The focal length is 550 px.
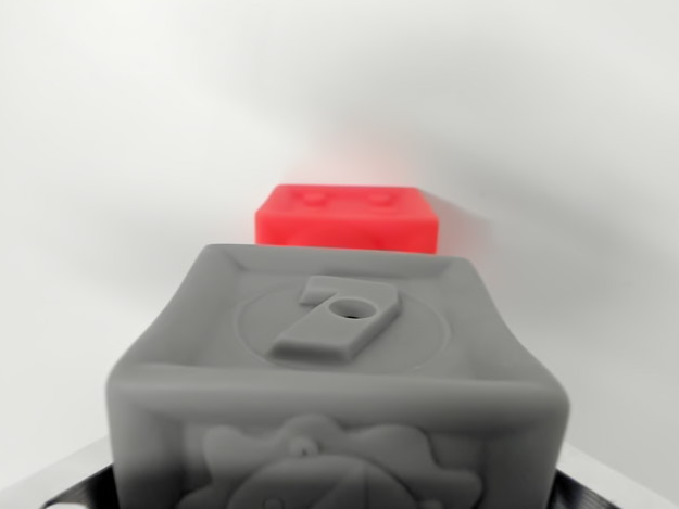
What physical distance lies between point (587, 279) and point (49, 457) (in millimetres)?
240

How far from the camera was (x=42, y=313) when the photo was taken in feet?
0.737

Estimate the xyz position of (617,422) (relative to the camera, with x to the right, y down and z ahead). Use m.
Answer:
(0.119, 0.072, 0.236)

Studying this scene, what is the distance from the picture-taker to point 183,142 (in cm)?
20.4

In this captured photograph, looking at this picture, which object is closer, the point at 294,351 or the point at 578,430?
the point at 294,351

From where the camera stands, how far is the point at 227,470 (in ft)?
0.237

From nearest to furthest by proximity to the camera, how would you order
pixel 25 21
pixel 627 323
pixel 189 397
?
1. pixel 189 397
2. pixel 25 21
3. pixel 627 323

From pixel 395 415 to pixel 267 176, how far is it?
15.1cm

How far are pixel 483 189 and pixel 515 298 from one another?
1.85 inches

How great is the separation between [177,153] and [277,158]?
3.7cm

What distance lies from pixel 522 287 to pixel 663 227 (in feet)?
0.187

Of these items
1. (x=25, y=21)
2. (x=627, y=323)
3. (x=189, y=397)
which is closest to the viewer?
(x=189, y=397)

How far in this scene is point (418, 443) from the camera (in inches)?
2.78

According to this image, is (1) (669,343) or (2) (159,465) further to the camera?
(1) (669,343)

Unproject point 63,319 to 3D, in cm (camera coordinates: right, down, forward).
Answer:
(-11.1, 2.6, 22.5)

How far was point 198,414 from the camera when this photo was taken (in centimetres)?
6.9

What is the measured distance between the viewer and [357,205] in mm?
183

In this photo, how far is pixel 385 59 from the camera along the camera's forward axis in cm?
19.5

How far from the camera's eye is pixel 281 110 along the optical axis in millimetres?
200

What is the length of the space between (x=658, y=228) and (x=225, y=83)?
17.2cm

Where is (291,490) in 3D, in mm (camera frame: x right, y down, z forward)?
(-6, 31, 73)

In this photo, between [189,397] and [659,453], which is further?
[659,453]

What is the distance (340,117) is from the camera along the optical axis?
20.1 centimetres
